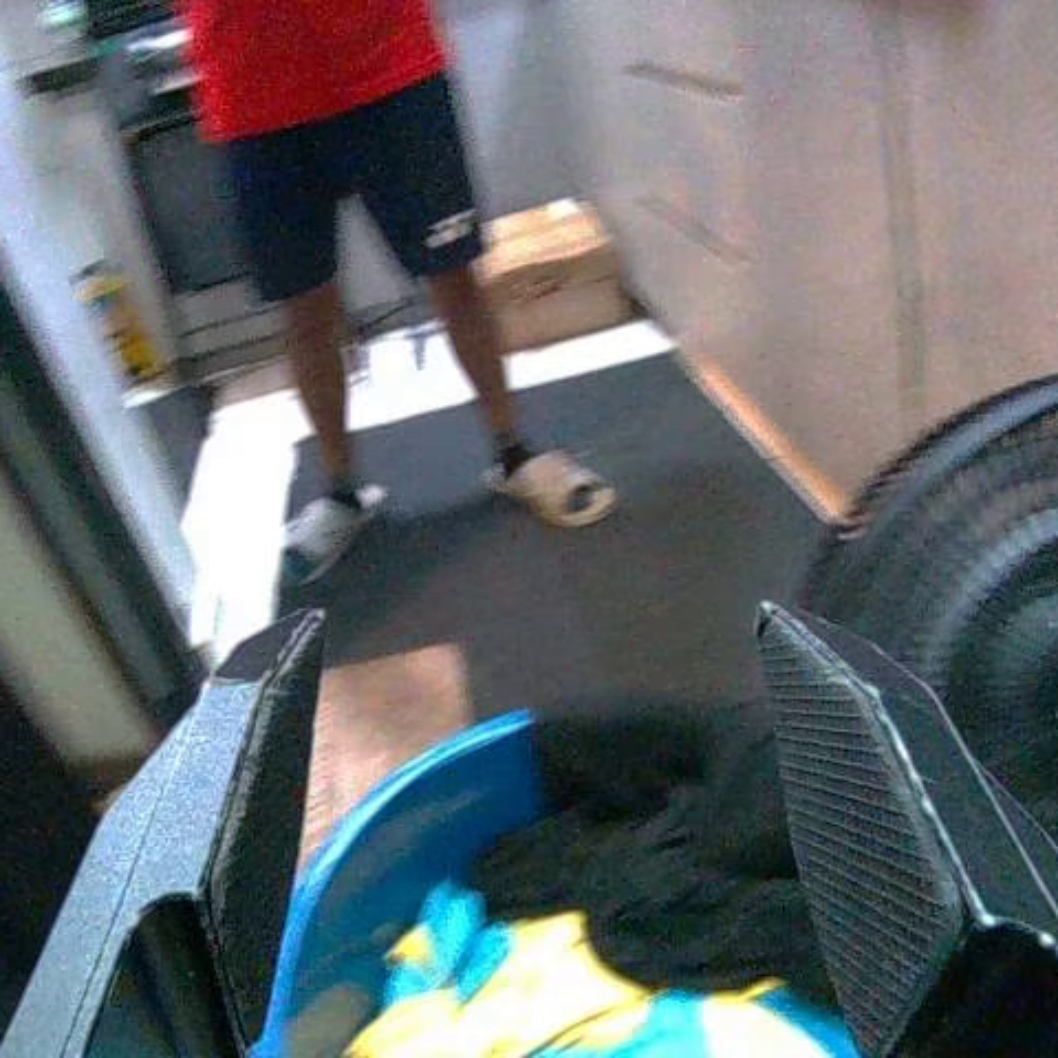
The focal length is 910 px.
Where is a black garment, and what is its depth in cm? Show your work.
Position in the image: (673, 854)
Opposite edges: (645, 715), (653, 986)
Span in pixels = sqrt((653 - 645)^2 + (986 - 715)^2) = 271 px
Real span: about 13.3 cm
Depth = focal length * real span / span in pixels = 910 * 13.3 / 271 = 44.7 cm
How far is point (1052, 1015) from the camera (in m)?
0.07
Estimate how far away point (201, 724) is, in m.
0.09
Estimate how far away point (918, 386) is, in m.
1.05
